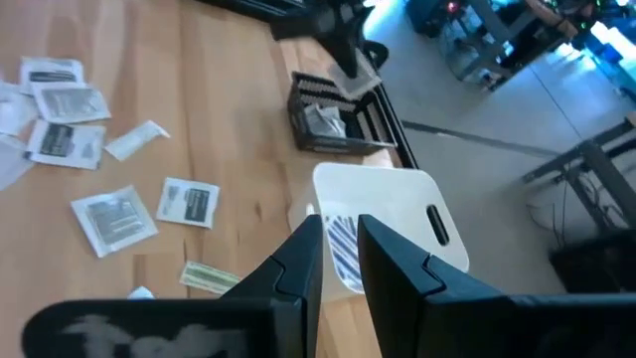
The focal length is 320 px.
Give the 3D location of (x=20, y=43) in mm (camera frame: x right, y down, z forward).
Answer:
(-310, -139, 337)

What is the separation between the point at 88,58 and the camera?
36.7cm

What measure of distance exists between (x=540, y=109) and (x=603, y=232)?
2.141 metres

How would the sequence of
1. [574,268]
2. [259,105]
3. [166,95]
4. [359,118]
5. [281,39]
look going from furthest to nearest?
[574,268]
[359,118]
[259,105]
[166,95]
[281,39]

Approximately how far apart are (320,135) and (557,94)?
489.2 centimetres

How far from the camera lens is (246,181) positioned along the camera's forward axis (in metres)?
0.388

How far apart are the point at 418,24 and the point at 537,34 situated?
107.5 cm

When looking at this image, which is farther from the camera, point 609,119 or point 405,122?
point 609,119

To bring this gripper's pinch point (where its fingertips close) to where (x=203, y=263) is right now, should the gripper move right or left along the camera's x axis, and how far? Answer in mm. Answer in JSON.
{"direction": "left", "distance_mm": 121}

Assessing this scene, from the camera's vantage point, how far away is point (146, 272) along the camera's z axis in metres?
0.287

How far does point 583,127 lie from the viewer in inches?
153.52

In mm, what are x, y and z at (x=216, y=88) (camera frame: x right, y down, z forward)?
(-136, -120, 439)

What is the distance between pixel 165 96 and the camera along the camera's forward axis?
1.285ft

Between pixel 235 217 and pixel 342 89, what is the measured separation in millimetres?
208

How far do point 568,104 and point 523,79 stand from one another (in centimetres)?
64.5

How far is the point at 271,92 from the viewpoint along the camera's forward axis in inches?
19.24

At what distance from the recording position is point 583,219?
2620 millimetres

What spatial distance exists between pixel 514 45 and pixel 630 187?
1674mm

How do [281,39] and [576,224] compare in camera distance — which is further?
[576,224]

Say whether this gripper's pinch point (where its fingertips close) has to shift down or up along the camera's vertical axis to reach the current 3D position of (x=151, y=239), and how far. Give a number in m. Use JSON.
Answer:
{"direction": "down", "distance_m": 0.040}

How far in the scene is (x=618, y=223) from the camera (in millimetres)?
2260

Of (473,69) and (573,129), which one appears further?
(573,129)

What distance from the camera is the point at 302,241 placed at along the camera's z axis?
0.084 metres

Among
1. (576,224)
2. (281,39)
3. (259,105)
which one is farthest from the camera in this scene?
(576,224)

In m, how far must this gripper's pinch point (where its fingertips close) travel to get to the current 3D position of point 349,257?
0.298

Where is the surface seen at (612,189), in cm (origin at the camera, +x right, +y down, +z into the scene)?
(197.5, 8.6, 213.4)

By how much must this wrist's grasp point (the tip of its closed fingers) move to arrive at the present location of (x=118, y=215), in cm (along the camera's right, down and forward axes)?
(-19.3, 1.7, 18.9)
